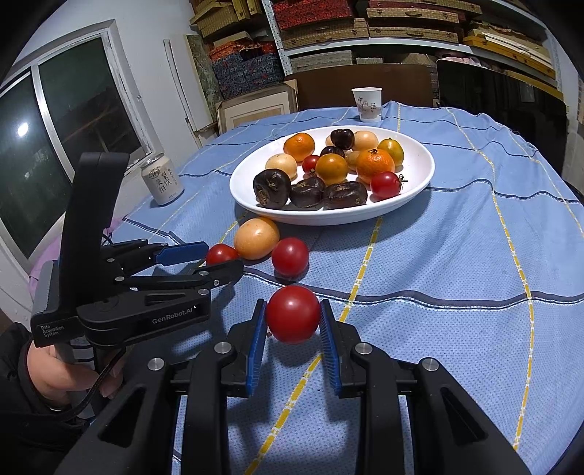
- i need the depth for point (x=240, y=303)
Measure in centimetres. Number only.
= 17.8
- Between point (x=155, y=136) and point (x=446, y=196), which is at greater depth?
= point (x=155, y=136)
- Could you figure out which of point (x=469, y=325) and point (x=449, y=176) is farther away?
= point (x=449, y=176)
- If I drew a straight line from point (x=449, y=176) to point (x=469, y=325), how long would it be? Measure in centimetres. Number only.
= 21.0
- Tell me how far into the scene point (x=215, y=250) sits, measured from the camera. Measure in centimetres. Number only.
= 19.3
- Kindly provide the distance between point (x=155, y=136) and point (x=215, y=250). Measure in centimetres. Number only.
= 143.4
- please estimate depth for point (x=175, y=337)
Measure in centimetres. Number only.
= 16.5
